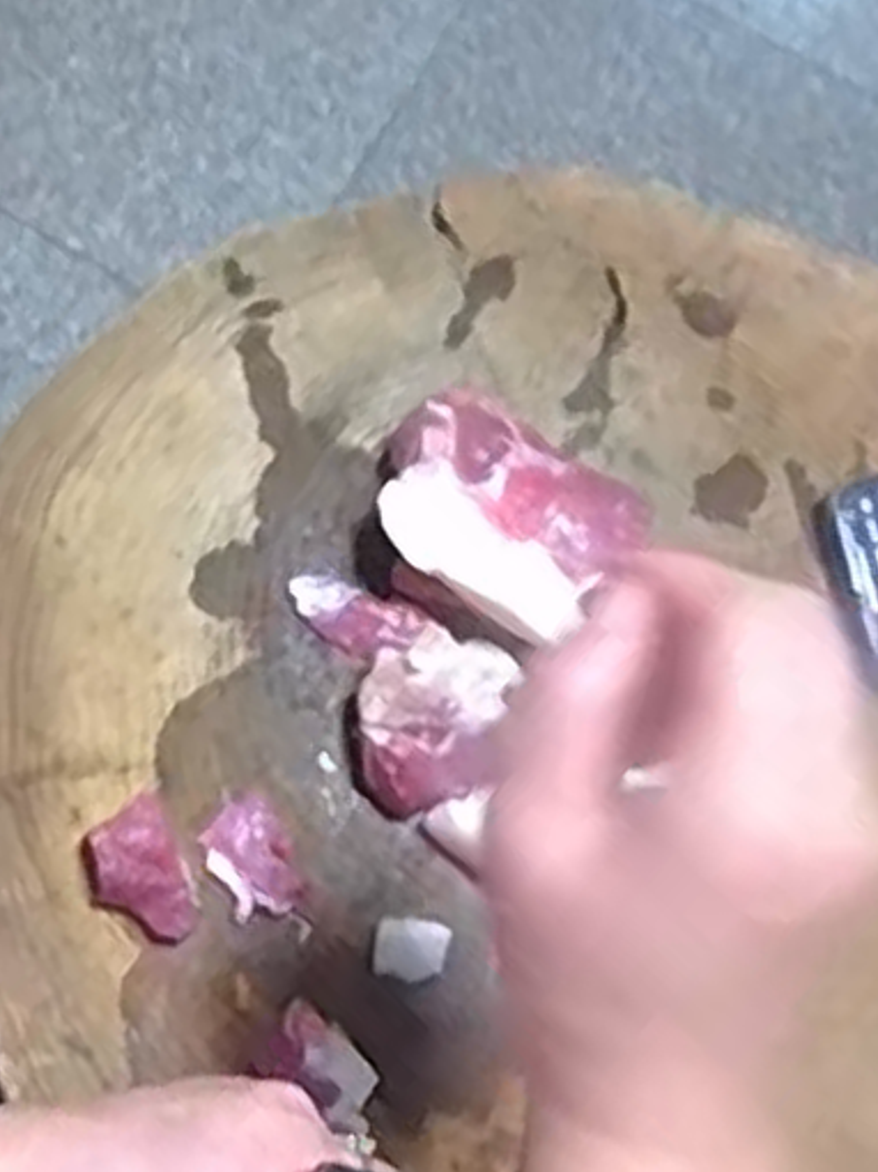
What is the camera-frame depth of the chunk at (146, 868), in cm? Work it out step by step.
Edges: (116, 811), (174, 944)
Real size across the view ~ 4.9 cm
Size in the image = sqrt((174 - 116)**2 + (944 - 811)**2) = 145 px
Focal length ~ 1500 px
Depth = focal length * real size / size in the image = 1500 * 4.9 / 145 = 50.7 cm
